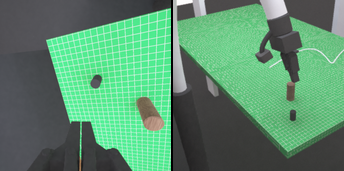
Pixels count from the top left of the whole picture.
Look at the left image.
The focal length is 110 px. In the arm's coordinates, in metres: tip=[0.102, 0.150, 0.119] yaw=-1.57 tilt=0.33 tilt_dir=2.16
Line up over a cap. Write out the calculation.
Cap: pixel (96, 81)
Where the gripper would land: (97, 87)
Error right in the picture ≈ -0.002 m
Error up in the picture ≈ 0.011 m
Picture right, in the arm's axes = (cos(yaw), sin(yaw)) = (cos(-1.57), sin(-1.57)) = (0.001, -1.000)
Picture up, in the arm's axes = (-sin(yaw), cos(yaw)) = (1.000, 0.001)
Move = error right * picture right + error up * picture up = -0.002 * (0.001, -1.000) + 0.011 * (1.000, 0.001) = (0.011, 0.002) m
New position = tip + move = (0.102, 0.150) + (0.011, 0.002) = (0.113, 0.152) m
Length of the move = sqrt(0.011^2 + 0.002^2) = 0.011 m
Already lined up (within 0.02 m)? 0.011 < 0.02, so yes
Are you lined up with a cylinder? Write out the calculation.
Cylinder: pixel (149, 114)
Where the gripper would land: (97, 87)
Error right in the picture ≈ 0.089 m
Error up in the picture ≈ -0.022 m
Picture right, in the arm's axes = (cos(yaw), sin(yaw)) = (cos(-1.57), sin(-1.57)) = (0.001, -1.000)
Picture up, in the arm's axes = (-sin(yaw), cos(yaw)) = (1.000, 0.001)
Move = error right * picture right + error up * picture up = 0.089 * (0.001, -1.000) + (-0.022) * (1.000, 0.001) = (-0.022, -0.089) m
New position = tip + move = (0.102, 0.150) + (-0.022, -0.089) = (0.080, 0.061) m
Length of the move = sqrt((-0.022)^2 + (-0.089)^2) = 0.092 m
Lined up (within 0.02 m)? 0.092 >= 0.02, so no
